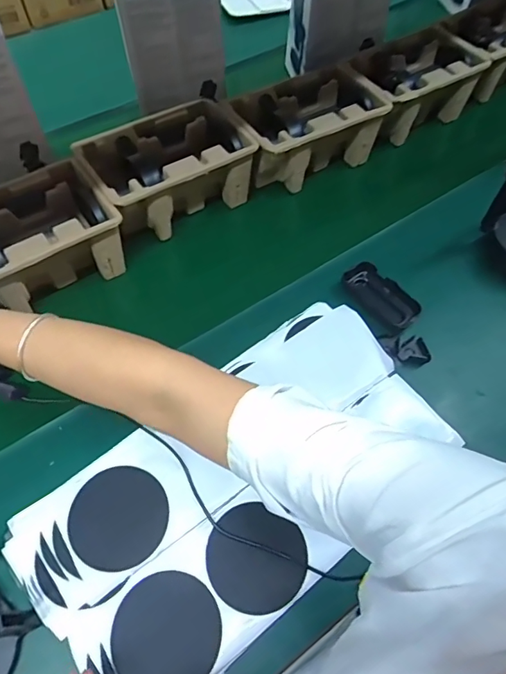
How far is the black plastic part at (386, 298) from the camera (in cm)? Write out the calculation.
Edges: (351, 269), (410, 324)
Physical size ≈ 11.0 cm
Apparent size = √((410 − 351)² + (324 − 269)²) = 81 px
Focal length ≈ 460 px
Depth = focal length × physical size ÷ apparent size = 460 × 11.0 ÷ 81 = 62.5 cm
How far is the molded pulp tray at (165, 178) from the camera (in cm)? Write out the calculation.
Edges: (107, 197), (247, 131)
Physical size ≈ 23.0 cm
Apparent size = √((247 − 107)² + (197 − 131)²) = 155 px
Depth = focal length × physical size ÷ apparent size = 460 × 23.0 ÷ 155 = 68.3 cm
